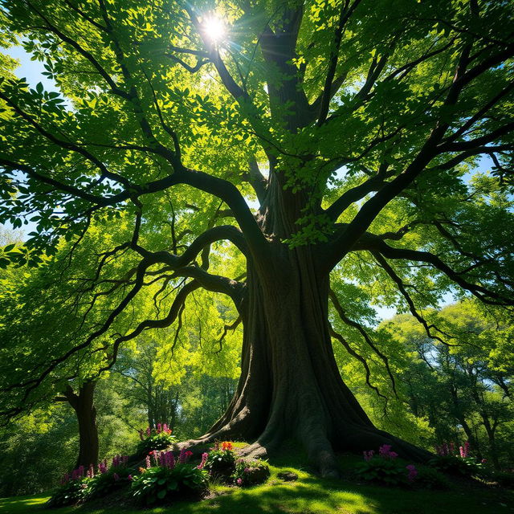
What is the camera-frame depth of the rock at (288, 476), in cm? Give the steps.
Opposite edges: (277, 476), (298, 476)
Actual size across the view ≈ 27.9 cm
Apparent size = 298 − 277 = 21 px
Focal length ≈ 280 px
Distance = focal length × actual size / apparent size = 280 × 27.9 / 21 = 372.0 cm
